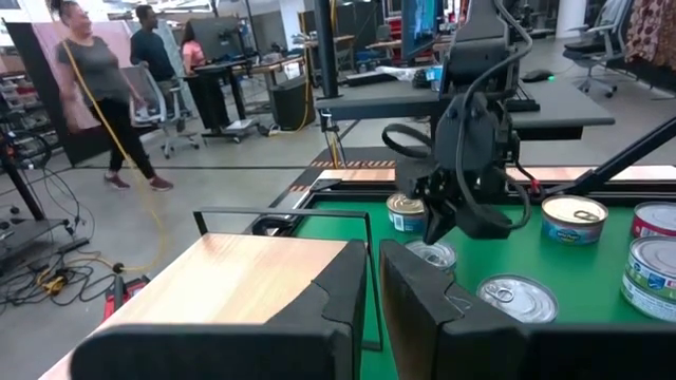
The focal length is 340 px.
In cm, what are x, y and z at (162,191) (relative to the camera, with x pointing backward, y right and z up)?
(-335.7, -176.5, 1.7)

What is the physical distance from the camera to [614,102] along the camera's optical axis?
361.6cm

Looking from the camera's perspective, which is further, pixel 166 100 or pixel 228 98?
pixel 228 98

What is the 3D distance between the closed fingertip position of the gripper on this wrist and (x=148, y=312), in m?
0.261

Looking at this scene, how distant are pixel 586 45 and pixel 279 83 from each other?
3983 millimetres

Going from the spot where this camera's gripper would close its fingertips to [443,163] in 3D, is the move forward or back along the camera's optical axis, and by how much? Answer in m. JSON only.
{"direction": "forward", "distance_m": 0.251}

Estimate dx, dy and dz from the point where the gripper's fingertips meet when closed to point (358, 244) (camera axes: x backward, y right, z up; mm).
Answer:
(8, -5, 4)

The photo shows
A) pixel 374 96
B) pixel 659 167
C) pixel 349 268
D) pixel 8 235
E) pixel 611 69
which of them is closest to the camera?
pixel 349 268

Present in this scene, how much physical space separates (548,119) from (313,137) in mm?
3519

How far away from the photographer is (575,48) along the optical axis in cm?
427.5

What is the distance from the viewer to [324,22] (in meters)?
1.002

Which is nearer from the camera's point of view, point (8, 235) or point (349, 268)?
point (349, 268)

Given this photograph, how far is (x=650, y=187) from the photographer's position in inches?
23.64

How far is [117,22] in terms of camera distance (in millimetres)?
4209

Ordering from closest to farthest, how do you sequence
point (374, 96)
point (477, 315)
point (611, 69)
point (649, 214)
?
point (477, 315)
point (649, 214)
point (374, 96)
point (611, 69)

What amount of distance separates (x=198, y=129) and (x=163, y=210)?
7.473 ft

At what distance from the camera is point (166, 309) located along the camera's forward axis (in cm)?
28.9

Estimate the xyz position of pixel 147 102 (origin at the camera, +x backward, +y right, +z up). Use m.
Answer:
(-4.287, -2.447, 1.142)

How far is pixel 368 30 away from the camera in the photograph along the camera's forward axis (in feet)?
16.781

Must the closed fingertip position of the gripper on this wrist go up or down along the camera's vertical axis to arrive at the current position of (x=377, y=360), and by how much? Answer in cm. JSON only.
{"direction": "down", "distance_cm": 17.0}

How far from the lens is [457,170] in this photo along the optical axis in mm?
348

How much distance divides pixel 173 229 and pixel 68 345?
1.065 metres

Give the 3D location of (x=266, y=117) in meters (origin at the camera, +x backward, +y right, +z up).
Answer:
(-5.104, -1.111, 1.129)

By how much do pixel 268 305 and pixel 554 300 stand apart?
324 mm

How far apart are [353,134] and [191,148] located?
222.4 centimetres

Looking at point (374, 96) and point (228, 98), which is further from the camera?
point (228, 98)

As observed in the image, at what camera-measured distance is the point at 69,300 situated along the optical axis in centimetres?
200.3
